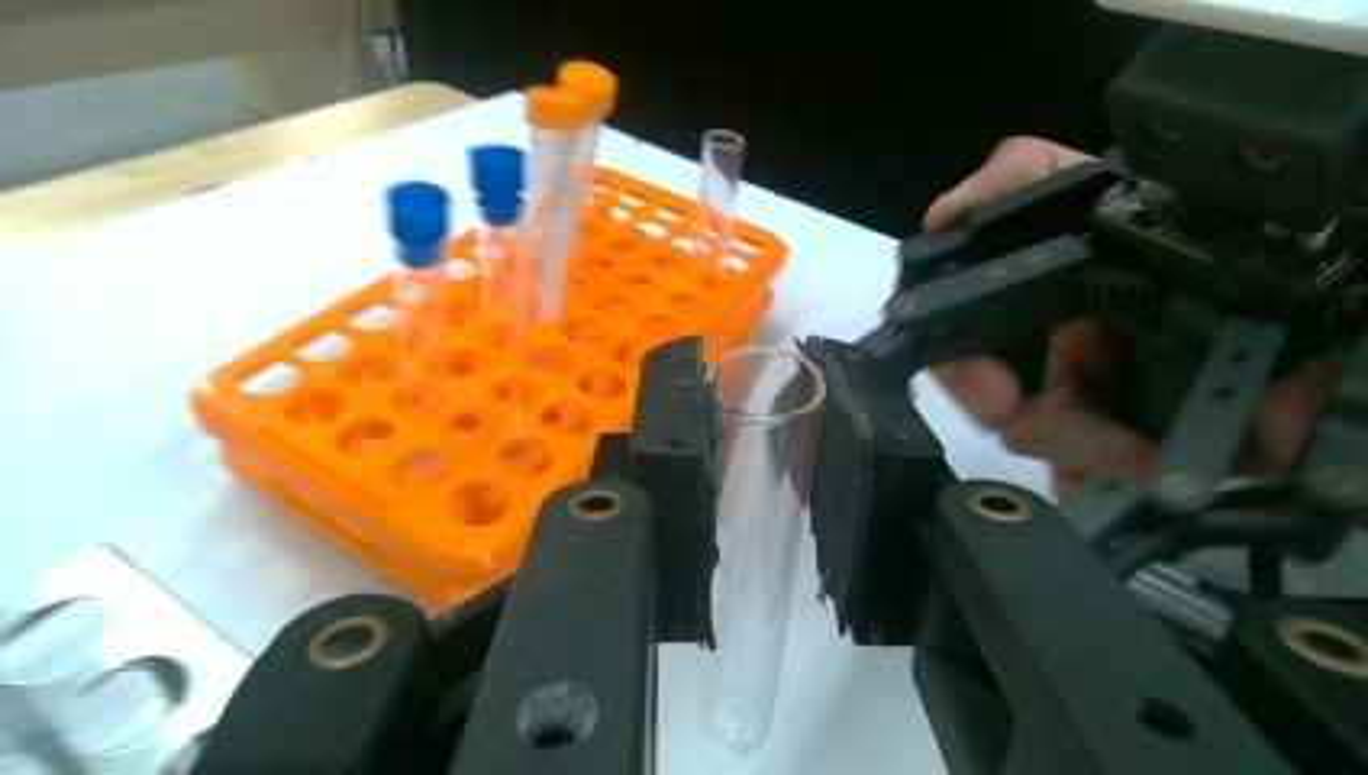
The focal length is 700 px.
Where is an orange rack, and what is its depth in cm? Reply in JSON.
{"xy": [421, 479], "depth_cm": 21.4}
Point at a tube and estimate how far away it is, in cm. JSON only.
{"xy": [724, 143], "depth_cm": 27.7}
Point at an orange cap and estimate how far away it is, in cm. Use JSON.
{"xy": [582, 75], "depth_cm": 26.0}
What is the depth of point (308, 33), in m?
1.566
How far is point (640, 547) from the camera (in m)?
0.067
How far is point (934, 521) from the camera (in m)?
0.074
